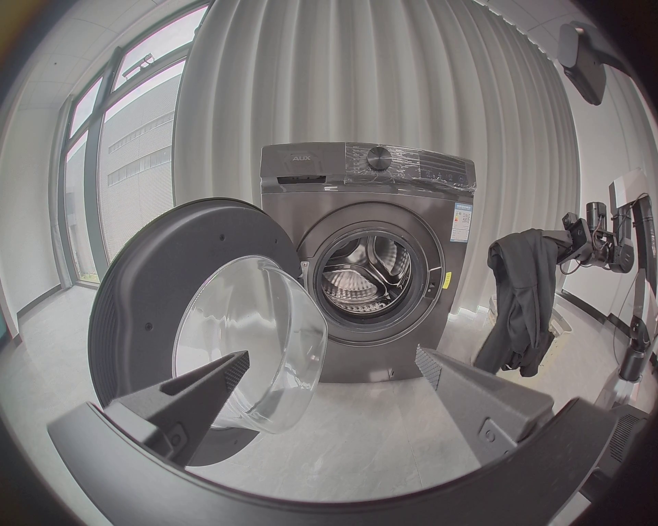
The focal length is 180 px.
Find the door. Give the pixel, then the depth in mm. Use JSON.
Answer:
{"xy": [206, 314], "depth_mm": 178}

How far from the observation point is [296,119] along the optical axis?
0.672 m

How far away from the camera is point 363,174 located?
387 millimetres

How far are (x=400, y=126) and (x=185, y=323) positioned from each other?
1067 mm

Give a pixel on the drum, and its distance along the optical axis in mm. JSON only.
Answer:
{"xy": [366, 274], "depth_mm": 798}

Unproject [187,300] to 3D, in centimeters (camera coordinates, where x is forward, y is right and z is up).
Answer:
(15.5, -14.7, -3.9)

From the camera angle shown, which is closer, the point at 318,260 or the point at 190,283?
the point at 190,283

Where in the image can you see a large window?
[122,164]

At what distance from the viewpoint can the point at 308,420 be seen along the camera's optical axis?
1.629 feet

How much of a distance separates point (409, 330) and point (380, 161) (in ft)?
1.701

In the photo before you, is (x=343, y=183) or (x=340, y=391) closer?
(x=343, y=183)

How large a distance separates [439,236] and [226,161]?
0.938 metres

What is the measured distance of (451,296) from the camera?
49.7cm

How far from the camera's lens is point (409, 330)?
54.4 cm

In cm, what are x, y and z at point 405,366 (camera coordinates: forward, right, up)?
(60.1, 30.4, -40.7)

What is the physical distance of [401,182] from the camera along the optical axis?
39.2cm

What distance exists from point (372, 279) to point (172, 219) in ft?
2.509

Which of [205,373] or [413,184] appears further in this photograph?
[413,184]

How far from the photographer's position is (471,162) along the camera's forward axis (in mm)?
370

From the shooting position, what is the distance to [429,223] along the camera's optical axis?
430 millimetres
